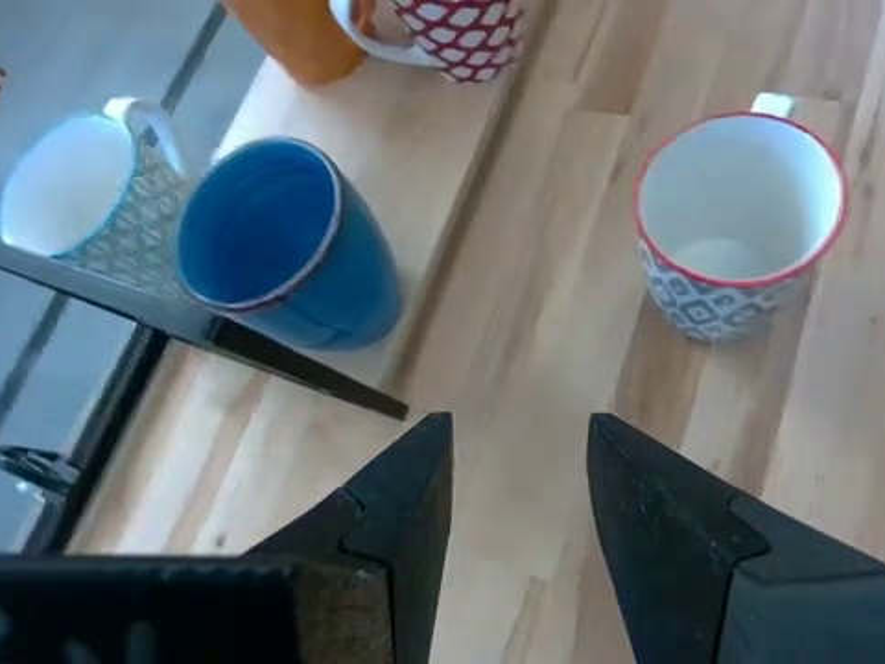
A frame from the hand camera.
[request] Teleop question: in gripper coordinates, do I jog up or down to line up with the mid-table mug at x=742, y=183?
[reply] up
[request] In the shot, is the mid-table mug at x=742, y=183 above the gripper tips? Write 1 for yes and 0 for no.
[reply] 1
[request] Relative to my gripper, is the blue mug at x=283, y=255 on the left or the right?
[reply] left
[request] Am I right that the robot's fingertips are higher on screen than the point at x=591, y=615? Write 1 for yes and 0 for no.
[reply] 1
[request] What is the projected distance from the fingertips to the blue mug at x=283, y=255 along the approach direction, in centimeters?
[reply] 22.1cm
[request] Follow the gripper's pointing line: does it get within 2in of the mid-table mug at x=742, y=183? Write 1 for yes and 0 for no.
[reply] 0
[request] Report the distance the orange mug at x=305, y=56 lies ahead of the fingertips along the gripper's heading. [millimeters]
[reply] 338mm
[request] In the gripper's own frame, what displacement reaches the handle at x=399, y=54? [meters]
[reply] left 0.057m, up 0.094m, forward 0.302m
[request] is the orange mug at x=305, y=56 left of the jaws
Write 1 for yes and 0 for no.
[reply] 1
